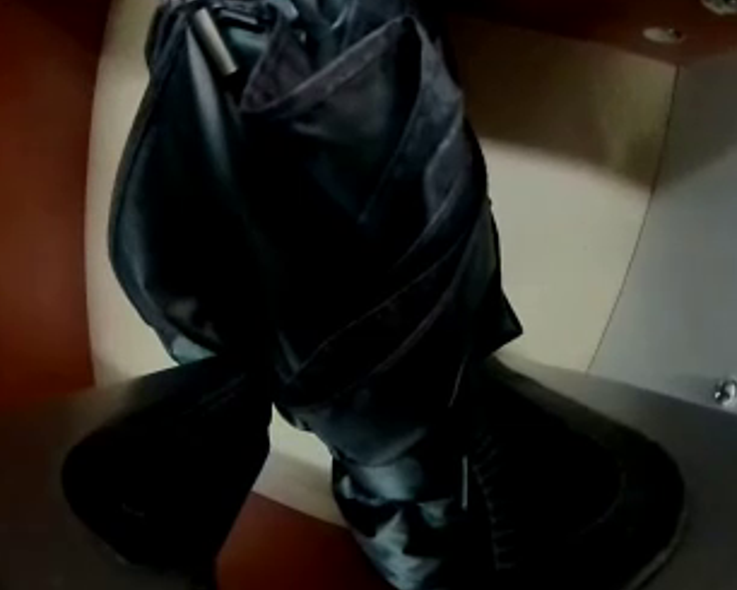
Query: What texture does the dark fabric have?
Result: It has overlapping folds with visible seams along the edges.
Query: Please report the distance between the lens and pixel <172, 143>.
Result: approx. 5.7 cm
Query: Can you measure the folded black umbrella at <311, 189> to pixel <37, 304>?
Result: approx. 20.8 cm
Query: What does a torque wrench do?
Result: It tightens a bolt or nut to a specific torque.
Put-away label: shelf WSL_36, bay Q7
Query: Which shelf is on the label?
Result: Shelf WSL_36
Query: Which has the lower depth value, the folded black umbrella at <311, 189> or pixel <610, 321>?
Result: the folded black umbrella at <311, 189>
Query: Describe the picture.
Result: A dark, folded fabric item that looks like a closed umbrella is seen up close between two black gripper fingers, with pale, grey and reddish-brown surfaces behind it.
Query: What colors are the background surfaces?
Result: Cream, grey and reddish-brown
